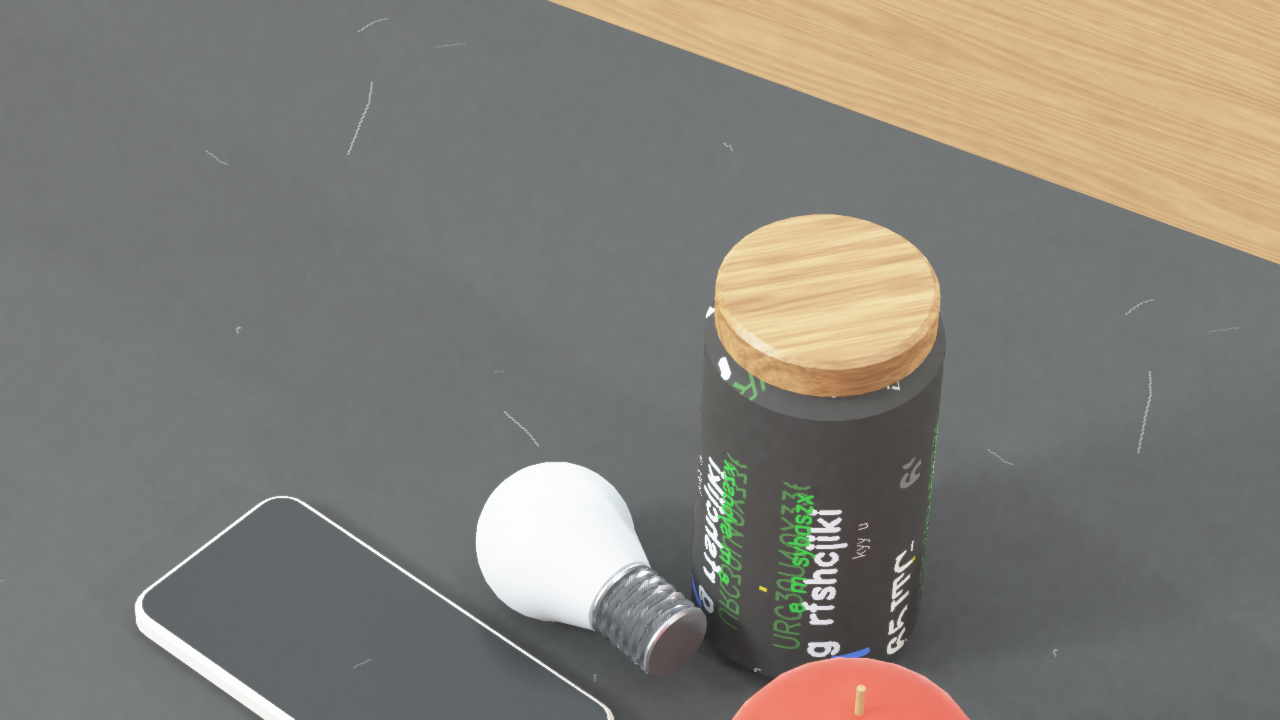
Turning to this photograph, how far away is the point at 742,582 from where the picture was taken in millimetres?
1425

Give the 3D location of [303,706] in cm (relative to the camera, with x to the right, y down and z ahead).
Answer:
(-10.1, 10.4, 143.0)

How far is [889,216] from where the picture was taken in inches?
63.21

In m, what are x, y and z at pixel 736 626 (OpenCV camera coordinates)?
(0.029, 0.081, 1.440)

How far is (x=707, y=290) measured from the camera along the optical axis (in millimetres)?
1577

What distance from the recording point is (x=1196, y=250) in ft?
5.240

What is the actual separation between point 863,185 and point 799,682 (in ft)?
0.989

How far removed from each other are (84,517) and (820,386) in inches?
10.51

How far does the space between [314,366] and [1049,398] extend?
0.240 meters

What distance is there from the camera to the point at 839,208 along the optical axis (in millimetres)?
1608

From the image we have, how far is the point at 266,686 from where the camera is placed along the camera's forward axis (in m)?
1.436

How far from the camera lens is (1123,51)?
9.628 ft

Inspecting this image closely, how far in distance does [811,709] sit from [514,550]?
0.438ft

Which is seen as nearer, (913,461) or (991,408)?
(913,461)

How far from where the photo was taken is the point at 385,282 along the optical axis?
62.05 inches

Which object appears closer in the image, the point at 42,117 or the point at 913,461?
the point at 913,461

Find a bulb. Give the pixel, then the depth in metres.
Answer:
[583,565], 1.434 metres

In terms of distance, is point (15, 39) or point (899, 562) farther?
point (15, 39)
